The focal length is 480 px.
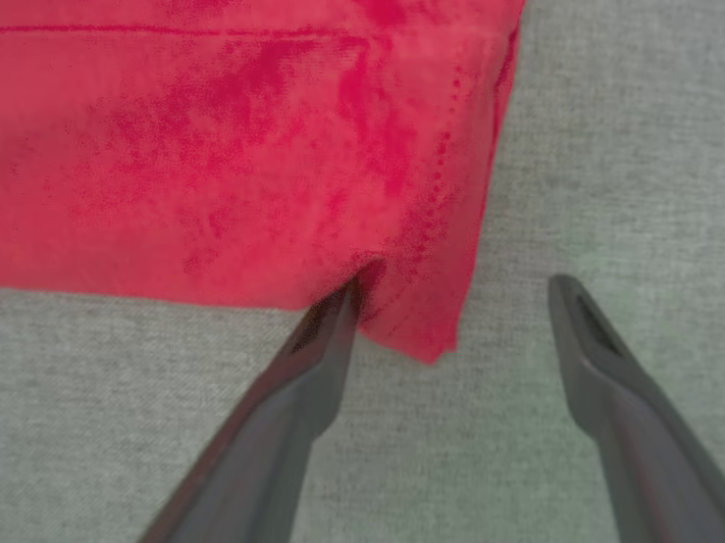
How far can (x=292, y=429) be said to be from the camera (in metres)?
0.07

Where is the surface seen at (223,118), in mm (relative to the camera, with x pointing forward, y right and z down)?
(104, -28, -32)

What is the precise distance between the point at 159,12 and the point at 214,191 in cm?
3.7

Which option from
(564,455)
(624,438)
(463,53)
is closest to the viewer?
(624,438)

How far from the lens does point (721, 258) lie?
0.328 ft

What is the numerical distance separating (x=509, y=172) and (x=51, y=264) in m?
0.10

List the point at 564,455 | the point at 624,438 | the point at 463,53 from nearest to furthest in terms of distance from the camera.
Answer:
the point at 624,438, the point at 463,53, the point at 564,455

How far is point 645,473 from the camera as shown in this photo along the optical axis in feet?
0.20

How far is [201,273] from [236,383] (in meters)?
0.03

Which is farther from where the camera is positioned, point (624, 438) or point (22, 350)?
point (22, 350)

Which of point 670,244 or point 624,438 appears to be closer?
point 624,438

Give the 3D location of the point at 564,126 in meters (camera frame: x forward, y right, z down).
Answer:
(0.100, 0.044, -0.032)

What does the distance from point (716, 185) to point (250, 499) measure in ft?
0.37

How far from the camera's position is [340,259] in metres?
0.10

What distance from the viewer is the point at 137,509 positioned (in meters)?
0.12

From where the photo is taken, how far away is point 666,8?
0.10 metres

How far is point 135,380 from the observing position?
11.7 cm

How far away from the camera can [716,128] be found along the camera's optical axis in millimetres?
97

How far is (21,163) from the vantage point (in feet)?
0.36

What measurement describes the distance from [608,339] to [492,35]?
0.06m

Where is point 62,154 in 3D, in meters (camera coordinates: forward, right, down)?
(0.109, -0.061, -0.024)

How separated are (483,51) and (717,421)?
0.342 feet
